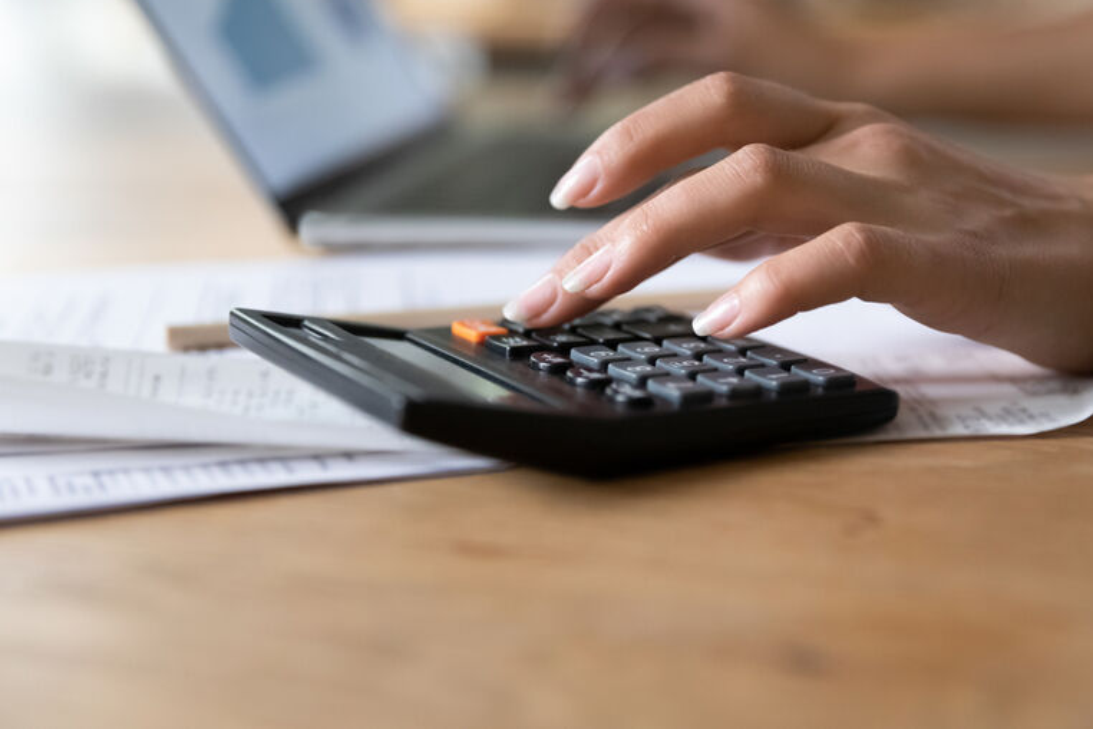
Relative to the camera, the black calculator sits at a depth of 0.452 metres.
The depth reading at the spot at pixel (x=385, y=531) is 0.415 metres.
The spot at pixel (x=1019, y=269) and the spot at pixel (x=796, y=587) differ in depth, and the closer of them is the spot at pixel (x=796, y=587).
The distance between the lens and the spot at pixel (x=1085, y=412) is 0.484 metres.
